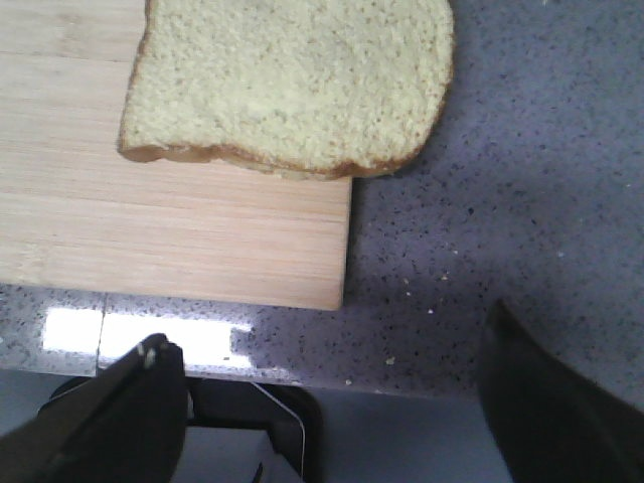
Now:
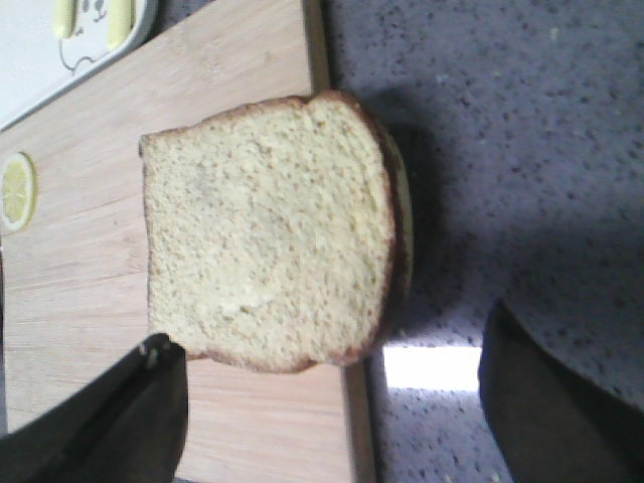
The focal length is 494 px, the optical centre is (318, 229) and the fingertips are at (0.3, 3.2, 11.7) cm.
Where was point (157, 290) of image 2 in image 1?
[150, 73]
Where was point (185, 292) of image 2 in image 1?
[198, 83]
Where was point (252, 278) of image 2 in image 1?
[299, 86]
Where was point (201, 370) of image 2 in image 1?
[167, 176]
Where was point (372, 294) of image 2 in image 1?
[423, 121]
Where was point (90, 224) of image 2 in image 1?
out of view
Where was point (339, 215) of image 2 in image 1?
[407, 55]
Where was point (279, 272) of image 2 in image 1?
[334, 86]
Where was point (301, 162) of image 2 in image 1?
[378, 3]
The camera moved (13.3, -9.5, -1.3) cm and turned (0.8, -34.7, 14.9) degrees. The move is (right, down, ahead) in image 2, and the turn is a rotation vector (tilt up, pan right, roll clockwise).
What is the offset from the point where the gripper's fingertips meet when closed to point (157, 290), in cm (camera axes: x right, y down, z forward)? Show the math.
In image 1: (150, 73)
Lens distortion: small
With the camera's turn undone = (150, 73) rotated by (-0.8, 34.7, -14.9) degrees = (423, 94)
Disparity in x = 423 - 157 = 266 px
Pixels from centre = 423 - 318 = 105 px
Depth = (focal length * move right - pixels from centre * move ahead) / disparity = (494 * 13.3 - 105 * (-1.3)) / 266 = (6570.2 - (-136.5)) / 266 = 6706.7 / 266 = 25.2 cm
Right of the camera = (x - centre x) * depth / focal length = (157 - 318) * 25.2 / 494 = -8.2 cm
Down from the camera = (y - centre y) * depth / focal length = (290 - 229) * 25.2 / 494 = 3.1 cm
From the fingertips = (right, down, depth) - fingertips = (-8.2, 3.1, 25.2) - (0.3, 3.2, 11.7) = (-8.5, -0.1, 13.5) cm
Would the fingertips close on that exact spot? no
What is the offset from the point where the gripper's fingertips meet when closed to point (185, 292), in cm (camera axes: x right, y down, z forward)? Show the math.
In image 1: (198, 83)
Lens distortion: small
With the camera's turn undone = (198, 83) rotated by (-0.8, 34.7, -14.9) degrees = (469, 84)
Disparity in x = 469 - 185 = 284 px
Pixels from centre = 469 - 318 = 151 px
Depth = (focal length * move right - pixels from centre * move ahead) / disparity = (494 * 13.3 - 151 * (-1.3)) / 284 = (6570.2 - (-196.3)) / 284 = 6766.5 / 284 = 23.8 cm
Right of the camera = (x - centre x) * depth / focal length = (185 - 318) * 23.8 / 494 = -6.4 cm
Down from the camera = (y - centre y) * depth / focal length = (292 - 229) * 23.8 / 494 = 3.0 cm
From the fingertips = (right, down, depth) - fingertips = (-6.4, 3.0, 23.8) - (0.3, 3.2, 11.7) = (-6.7, -0.2, 12.1) cm
Would the fingertips close on that exact spot? no
